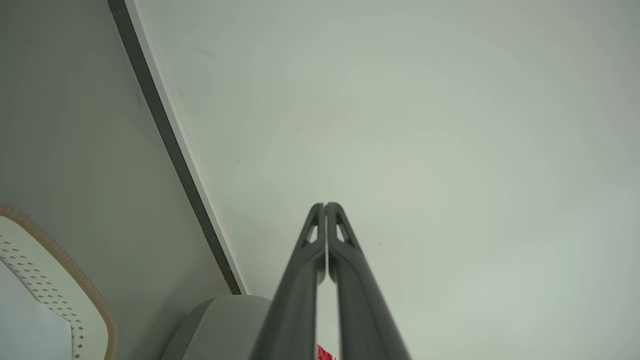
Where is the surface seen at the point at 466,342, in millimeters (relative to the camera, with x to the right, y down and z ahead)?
(650, 674, 1055)

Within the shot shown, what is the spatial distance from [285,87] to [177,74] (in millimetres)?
271

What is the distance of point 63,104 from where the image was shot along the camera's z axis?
42.4 cm

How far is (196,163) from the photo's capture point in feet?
2.318

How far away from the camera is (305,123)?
0.627m

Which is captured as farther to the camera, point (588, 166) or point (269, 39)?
point (588, 166)

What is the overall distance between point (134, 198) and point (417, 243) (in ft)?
2.663

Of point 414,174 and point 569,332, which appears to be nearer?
point 414,174

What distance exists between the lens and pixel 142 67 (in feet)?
1.890

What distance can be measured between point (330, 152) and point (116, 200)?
1.695 ft

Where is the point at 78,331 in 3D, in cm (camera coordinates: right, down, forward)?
(-36.8, 21.4, 34.4)

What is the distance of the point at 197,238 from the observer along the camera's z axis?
802mm

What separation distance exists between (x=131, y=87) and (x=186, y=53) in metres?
0.163

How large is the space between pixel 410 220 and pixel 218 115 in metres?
0.628

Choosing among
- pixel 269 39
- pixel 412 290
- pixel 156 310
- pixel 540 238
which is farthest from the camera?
pixel 412 290

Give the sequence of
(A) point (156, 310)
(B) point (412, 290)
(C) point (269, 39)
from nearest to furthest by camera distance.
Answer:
(C) point (269, 39)
(A) point (156, 310)
(B) point (412, 290)

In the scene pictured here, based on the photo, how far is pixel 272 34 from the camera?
0.533m

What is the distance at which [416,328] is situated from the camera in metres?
1.023

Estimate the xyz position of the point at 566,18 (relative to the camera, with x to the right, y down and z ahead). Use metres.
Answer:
(0.510, -0.360, 0.466)

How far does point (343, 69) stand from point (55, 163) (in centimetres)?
59.3

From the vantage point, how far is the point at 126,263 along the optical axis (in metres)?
0.538

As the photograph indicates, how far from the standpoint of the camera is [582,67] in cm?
50.6
